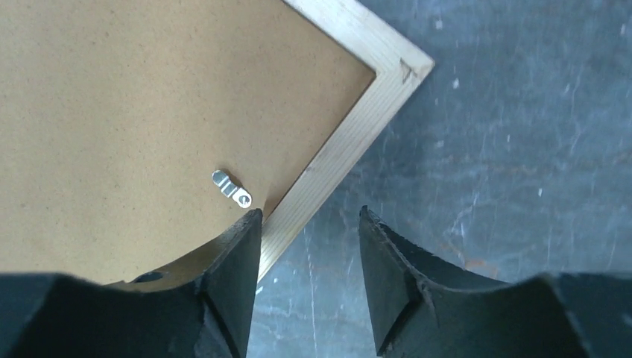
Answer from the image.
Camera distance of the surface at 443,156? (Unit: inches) Looks like 5.8 in.
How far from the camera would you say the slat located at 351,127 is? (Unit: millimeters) Looks like 145 mm.
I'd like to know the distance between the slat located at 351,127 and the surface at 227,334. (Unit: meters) It comes to 0.097 m.
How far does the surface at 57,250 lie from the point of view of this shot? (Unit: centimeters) It's about 18.6 cm away.
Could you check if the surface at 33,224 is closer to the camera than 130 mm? No
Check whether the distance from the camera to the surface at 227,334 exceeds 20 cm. No
